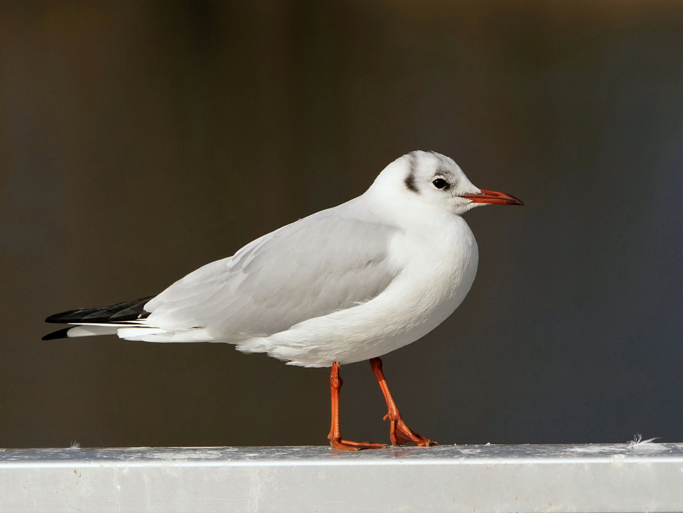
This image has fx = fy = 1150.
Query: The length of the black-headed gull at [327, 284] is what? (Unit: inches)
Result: 13.8
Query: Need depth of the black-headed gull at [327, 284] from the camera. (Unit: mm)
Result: 801
